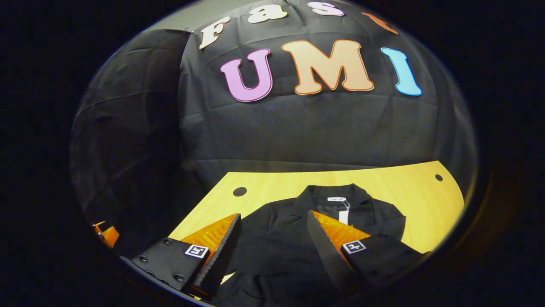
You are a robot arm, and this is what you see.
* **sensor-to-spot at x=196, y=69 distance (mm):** 600
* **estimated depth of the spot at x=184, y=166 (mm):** 925
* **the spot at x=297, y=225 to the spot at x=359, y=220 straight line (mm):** 161
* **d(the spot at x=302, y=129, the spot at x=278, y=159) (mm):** 221
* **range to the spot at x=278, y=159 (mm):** 740
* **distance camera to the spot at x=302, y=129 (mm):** 615
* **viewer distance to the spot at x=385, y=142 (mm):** 471
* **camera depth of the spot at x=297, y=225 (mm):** 323
